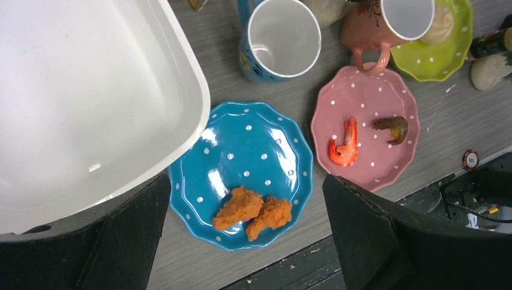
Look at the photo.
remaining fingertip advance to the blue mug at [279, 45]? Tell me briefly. 22.9 cm along the approach axis.
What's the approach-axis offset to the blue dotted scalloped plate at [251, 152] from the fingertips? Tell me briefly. Something like 14.1 cm.
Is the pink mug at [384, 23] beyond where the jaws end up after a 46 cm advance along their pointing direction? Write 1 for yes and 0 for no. 0
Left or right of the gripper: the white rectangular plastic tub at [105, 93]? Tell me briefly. Left!
